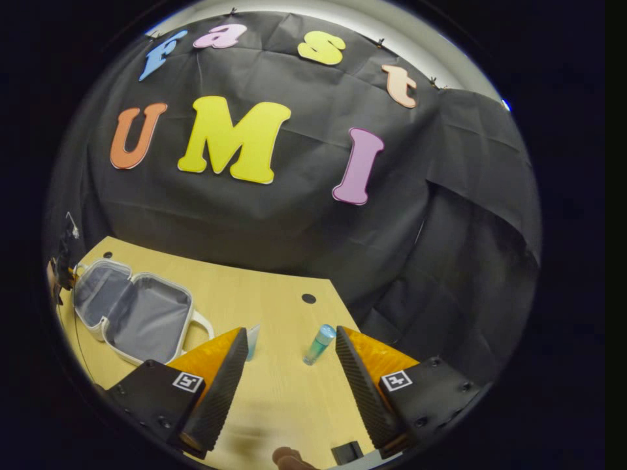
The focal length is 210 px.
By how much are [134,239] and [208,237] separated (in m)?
0.378

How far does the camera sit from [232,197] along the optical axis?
2.108 feet

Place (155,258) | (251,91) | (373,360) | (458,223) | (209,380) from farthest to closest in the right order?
(458,223)
(155,258)
(251,91)
(373,360)
(209,380)

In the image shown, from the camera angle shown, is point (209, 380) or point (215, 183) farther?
point (215, 183)

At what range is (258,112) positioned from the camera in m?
0.554

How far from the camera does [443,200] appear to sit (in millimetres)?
846

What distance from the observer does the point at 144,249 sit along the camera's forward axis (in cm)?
63.7

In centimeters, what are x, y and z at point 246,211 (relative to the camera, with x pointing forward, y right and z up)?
(67.2, -22.9, 9.2)

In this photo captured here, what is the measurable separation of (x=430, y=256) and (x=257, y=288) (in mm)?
801

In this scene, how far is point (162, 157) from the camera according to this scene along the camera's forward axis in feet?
1.777

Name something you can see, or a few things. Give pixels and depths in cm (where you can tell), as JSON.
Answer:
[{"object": "suitcase", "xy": [134, 313], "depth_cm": 35.2}, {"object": "bottle", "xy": [319, 344], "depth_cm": 38.4}, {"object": "wooden desk", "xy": [278, 398]}]

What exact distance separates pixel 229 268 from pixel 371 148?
75.6 centimetres

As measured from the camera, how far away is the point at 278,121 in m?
0.584

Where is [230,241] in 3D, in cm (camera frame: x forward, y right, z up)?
(71.5, -30.6, -2.9)

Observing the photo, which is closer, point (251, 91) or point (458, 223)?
point (251, 91)

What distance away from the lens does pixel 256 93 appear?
0.525 metres

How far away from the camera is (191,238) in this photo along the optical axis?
678 millimetres

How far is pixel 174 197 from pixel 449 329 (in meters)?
1.339
